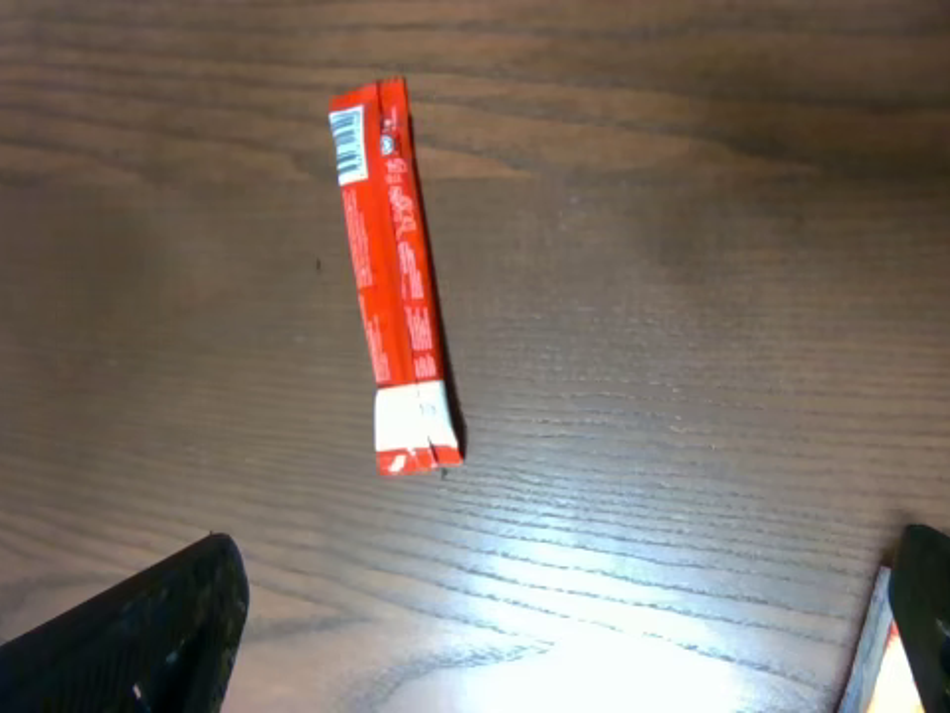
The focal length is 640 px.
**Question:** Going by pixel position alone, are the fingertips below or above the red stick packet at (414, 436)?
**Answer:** Below.

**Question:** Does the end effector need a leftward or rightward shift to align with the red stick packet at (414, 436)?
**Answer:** Left.

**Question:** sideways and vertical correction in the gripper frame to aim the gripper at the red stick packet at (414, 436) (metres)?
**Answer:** Left by 0.057 metres, down by 0.065 metres.

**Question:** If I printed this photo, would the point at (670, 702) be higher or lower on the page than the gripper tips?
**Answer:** Lower.

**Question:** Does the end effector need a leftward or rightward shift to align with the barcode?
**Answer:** Left.

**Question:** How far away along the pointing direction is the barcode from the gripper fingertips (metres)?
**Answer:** 0.203 metres.

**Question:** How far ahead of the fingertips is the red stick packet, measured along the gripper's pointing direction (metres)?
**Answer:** 0.146 metres.

